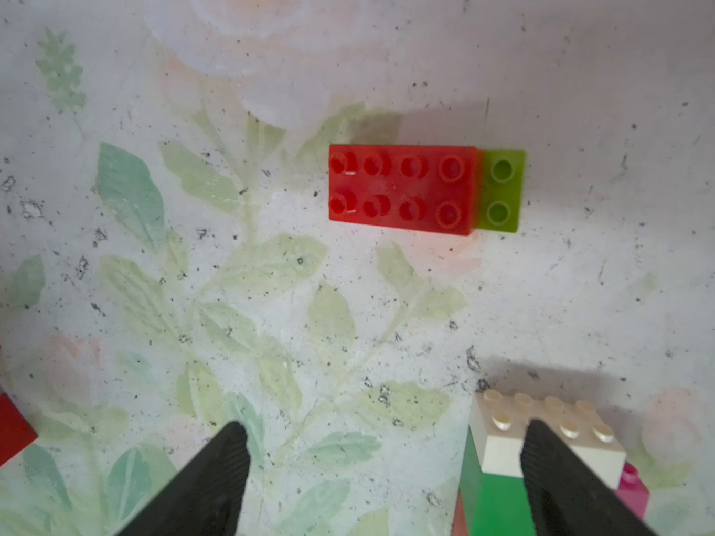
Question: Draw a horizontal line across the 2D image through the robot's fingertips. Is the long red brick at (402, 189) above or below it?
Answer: In the 2D image, the long red brick at (402, 189) is above the robot's fingertips.

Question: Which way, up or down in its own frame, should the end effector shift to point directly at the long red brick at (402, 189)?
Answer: It's up in the gripper's frame.

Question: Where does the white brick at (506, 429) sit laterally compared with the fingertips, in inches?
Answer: 2.2 inches right, approximately.

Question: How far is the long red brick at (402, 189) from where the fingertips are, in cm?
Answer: 8.3 centimetres in a straight line.

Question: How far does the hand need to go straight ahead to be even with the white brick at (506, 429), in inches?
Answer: Still 1.9 inches.

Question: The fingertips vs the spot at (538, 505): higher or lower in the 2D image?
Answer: In the 2D image, the fingertips appear higher than the spot at (538, 505).

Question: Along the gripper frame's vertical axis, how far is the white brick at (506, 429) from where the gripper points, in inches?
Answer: It's 2.4 inches down in the gripper's frame.

